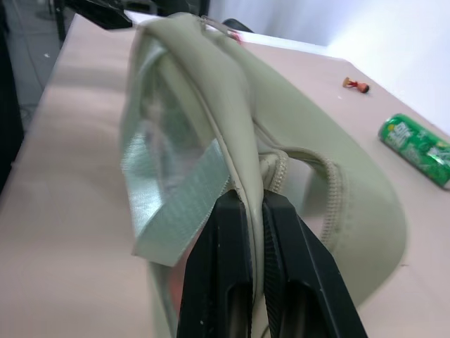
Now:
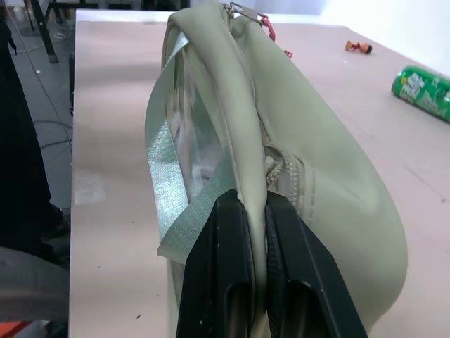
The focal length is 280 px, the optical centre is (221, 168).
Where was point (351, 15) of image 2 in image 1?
[356, 52]
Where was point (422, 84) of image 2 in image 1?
[407, 135]
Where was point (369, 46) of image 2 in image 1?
[366, 86]
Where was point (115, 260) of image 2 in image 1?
[28, 279]
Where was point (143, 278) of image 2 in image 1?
[52, 306]
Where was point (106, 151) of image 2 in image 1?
[60, 154]
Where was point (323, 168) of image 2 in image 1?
hidden
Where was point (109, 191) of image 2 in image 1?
[48, 199]
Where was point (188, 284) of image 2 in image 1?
on the gripper
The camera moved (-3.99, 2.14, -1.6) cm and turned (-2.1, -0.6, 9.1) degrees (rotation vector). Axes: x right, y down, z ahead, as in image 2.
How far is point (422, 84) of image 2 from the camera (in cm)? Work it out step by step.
Same point in image 1: (407, 135)
Lens distortion: small
Without the rotation = (407, 135) rotated by (2.1, 0.6, -9.1) degrees = (404, 95)
Shift in x = 404 − 422 = -18 px
Pixels from centre = 404 − 221 = 183 px
Depth = (focal length × move right − pixels from centre × move ahead) / shift = (280 × (-3.99) − 183 × (-1.6)) / (-18) = (-1117.2 − (-292.8)) / (-18) = -824.4 / (-18) = 45.8 cm
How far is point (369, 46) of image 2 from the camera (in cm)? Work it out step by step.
Same point in image 1: (366, 86)
Lens distortion: small
Without the rotation = (366, 86) rotated by (2.1, 0.6, -9.1) degrees = (356, 52)
Shift in x = 356 − 369 = -13 px
Pixels from centre = 356 − 221 = 135 px
Depth = (focal length × move right − pixels from centre × move ahead) / shift = (280 × (-3.99) − 135 × (-1.6)) / (-13) = (-1117.2 − (-216)) / (-13) = -901.2 / (-13) = 69.3 cm
